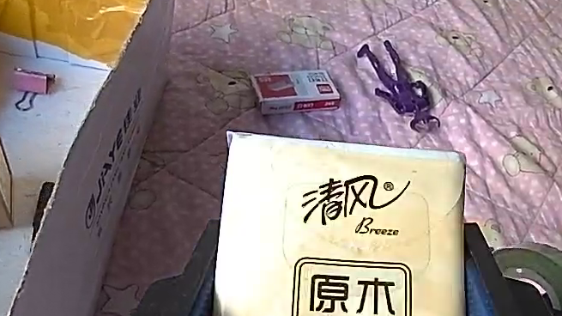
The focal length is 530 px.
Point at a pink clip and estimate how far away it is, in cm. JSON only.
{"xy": [34, 84], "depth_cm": 38.2}
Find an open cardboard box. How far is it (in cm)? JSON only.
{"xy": [111, 151], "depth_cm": 27.0}
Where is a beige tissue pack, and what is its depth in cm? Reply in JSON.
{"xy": [343, 288], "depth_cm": 9.5}
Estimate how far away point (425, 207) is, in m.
0.106
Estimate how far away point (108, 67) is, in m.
0.424
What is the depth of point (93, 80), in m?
0.415
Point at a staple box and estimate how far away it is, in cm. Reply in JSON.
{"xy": [298, 93], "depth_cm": 44.0}
